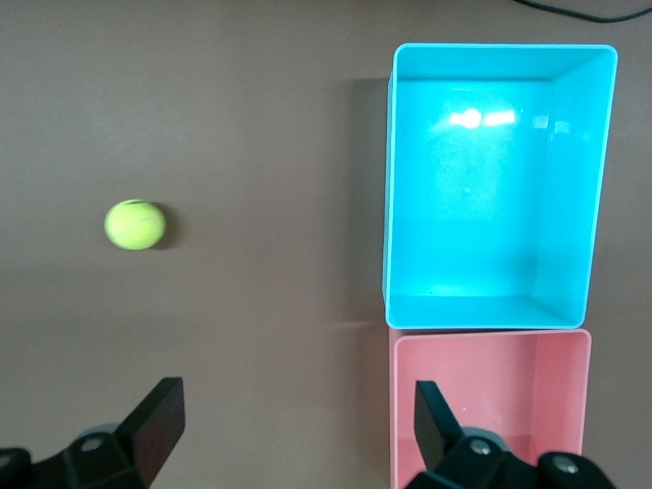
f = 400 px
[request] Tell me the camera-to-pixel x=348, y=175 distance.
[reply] ~54.0 centimeters
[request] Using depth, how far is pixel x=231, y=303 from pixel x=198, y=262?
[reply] ~7.5 centimeters
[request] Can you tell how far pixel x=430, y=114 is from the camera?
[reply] ~52.7 centimeters
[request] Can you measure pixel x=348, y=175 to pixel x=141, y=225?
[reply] ~28.1 centimeters
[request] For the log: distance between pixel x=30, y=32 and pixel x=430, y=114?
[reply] ~53.3 centimeters
